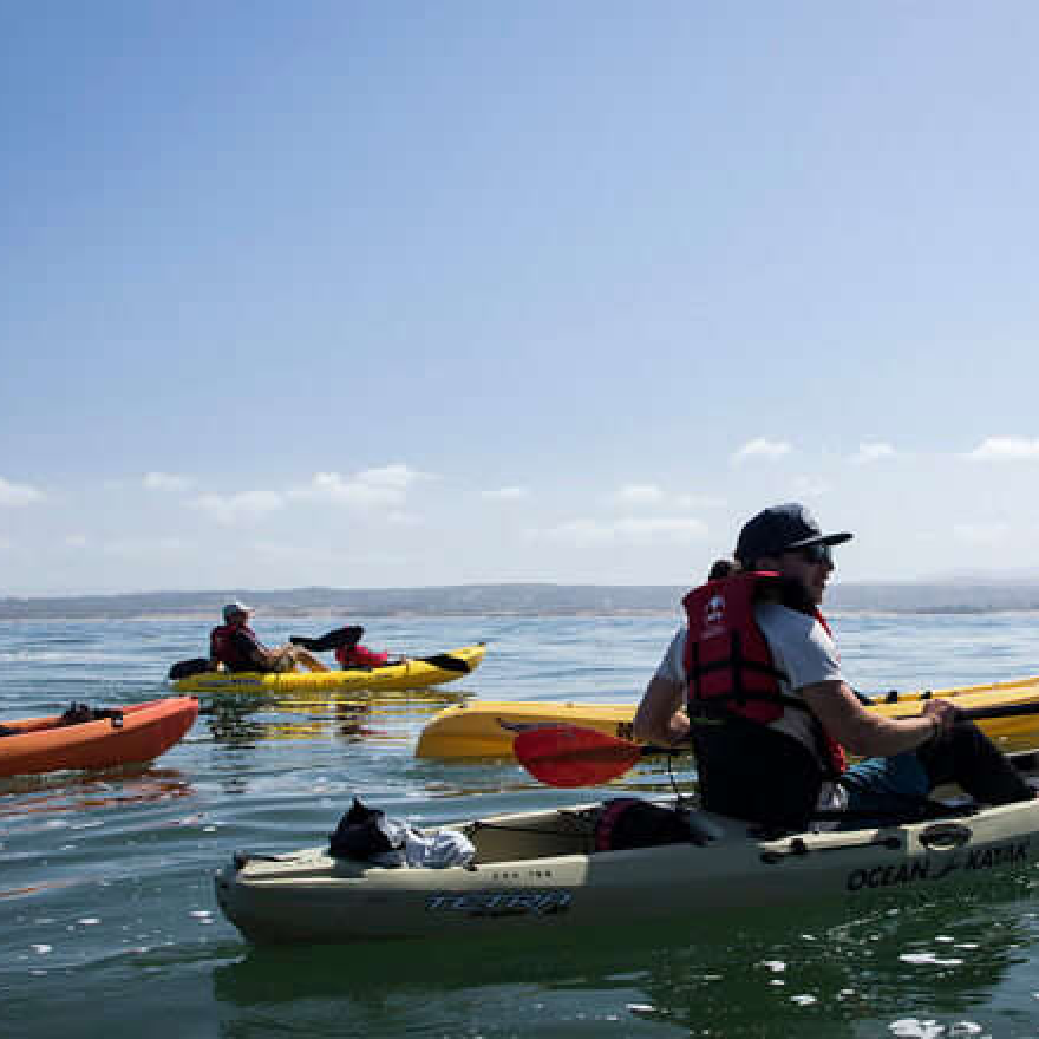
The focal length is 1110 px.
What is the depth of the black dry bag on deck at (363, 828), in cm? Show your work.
Opposite edges: (337, 822), (397, 853)
Actual size ≈ 28.8 cm
Size in pixels = √((397 - 337)² + (853 - 822)²) = 68 px
Depth = focal length · actual size / size in pixels = 1110 · 28.8 / 68 = 470.1 cm
